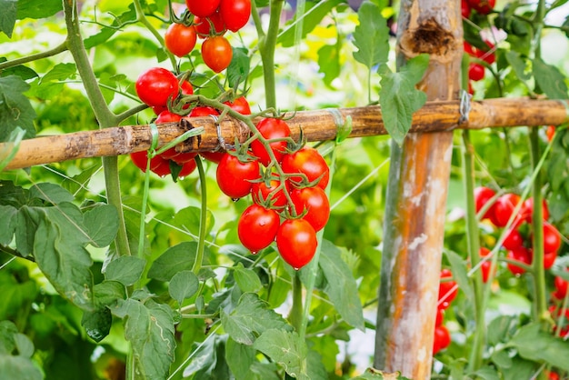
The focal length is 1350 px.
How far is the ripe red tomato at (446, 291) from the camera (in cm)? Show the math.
Opposite edges: (448, 268), (445, 309)
Actual size: about 3.9 cm
Apparent size = sqrt((448 - 445)^2 + (309 - 268)^2) = 41 px
Depth = focal length * actual size / apparent size = 1350 * 3.9 / 41 = 128.4 cm
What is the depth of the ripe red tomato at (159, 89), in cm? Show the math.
Opposite edges: (135, 87), (178, 87)
Actual size: about 3.0 cm
Apparent size = 178 - 135 = 43 px
Depth = focal length * actual size / apparent size = 1350 * 3.0 / 43 = 94.2 cm
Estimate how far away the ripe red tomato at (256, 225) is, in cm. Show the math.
Opposite edges: (254, 203), (254, 254)
Actual size: about 3.5 cm
Apparent size = 254 - 203 = 51 px
Depth = focal length * actual size / apparent size = 1350 * 3.5 / 51 = 92.6 cm
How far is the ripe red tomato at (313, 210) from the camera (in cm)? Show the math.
Opposite edges: (316, 186), (316, 232)
Actual size: about 3.1 cm
Apparent size = 232 - 186 = 46 px
Depth = focal length * actual size / apparent size = 1350 * 3.1 / 46 = 91.0 cm
